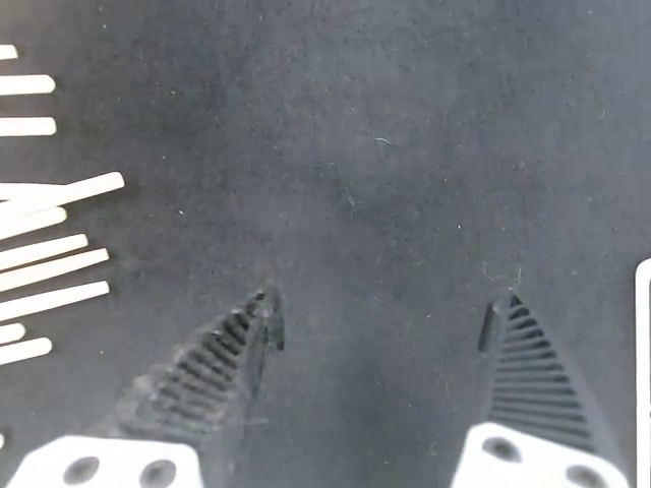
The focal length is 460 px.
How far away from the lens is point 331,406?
7.32 inches

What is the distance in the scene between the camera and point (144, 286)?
17.0 cm

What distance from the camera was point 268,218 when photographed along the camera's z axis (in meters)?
0.177

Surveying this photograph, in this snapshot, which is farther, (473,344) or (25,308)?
(473,344)

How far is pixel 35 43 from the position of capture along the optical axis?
0.521 ft

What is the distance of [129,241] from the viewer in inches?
6.62

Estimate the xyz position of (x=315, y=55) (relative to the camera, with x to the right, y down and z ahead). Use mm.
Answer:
(-2, -69, 176)

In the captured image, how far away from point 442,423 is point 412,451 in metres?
0.017

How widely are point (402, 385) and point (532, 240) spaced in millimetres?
83

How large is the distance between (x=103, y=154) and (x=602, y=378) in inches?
8.95

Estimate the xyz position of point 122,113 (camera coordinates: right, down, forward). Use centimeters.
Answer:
(-7.0, -4.4, 16.5)

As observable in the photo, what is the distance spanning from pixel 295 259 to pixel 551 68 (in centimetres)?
13.3

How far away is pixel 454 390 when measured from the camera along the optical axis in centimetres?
19.5

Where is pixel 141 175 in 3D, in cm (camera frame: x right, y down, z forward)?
(-6.4, -2.3, 16.7)

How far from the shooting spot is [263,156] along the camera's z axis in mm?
175

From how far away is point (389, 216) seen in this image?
185 mm

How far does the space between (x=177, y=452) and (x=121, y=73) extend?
0.138 metres

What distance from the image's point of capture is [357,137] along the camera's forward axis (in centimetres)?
18.1

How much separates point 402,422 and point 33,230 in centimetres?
15.9

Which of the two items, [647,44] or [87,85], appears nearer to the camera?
[87,85]
